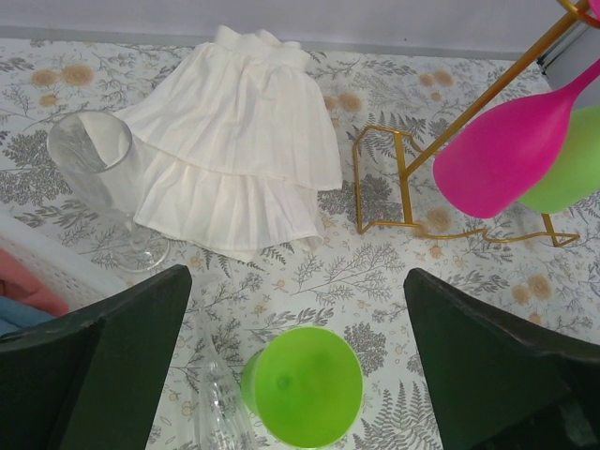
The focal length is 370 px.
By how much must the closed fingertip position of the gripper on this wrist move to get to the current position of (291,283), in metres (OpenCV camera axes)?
(-0.010, 0.049, 0.310)

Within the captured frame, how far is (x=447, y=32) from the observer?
2.317ft

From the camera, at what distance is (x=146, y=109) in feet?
1.559

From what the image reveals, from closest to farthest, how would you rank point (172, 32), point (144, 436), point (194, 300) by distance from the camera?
point (144, 436)
point (194, 300)
point (172, 32)

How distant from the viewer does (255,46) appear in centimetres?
52.0

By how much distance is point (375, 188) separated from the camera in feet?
1.790

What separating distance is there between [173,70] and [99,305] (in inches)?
19.49

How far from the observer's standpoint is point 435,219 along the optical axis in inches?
21.62

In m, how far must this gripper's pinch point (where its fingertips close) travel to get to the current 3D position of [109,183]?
0.180

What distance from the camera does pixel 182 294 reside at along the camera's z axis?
143mm

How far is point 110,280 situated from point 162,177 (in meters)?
0.165

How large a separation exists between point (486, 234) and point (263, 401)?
1.390 feet

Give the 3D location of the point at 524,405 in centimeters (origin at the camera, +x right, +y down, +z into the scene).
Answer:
(4.3, 3.4, 7.0)

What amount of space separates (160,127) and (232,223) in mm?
153

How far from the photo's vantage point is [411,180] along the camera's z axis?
568 mm

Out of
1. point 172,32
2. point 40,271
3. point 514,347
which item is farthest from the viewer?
point 172,32

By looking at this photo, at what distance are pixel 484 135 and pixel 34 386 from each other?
0.323m

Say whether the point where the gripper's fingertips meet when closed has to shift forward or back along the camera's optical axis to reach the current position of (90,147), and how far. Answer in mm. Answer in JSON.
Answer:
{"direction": "forward", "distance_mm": 124}

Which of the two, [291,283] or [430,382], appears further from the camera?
[291,283]

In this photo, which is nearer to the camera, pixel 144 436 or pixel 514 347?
pixel 514 347

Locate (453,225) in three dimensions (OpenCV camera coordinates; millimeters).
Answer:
(230, -7, 553)

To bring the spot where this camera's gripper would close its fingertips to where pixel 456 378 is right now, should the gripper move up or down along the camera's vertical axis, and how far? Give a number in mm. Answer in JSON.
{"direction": "down", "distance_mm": 23}

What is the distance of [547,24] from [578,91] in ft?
2.156

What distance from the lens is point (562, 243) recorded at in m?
0.585

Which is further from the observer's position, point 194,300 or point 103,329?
point 194,300

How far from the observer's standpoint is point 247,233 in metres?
0.441

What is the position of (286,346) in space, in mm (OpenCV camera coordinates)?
(-13, 96, 299)
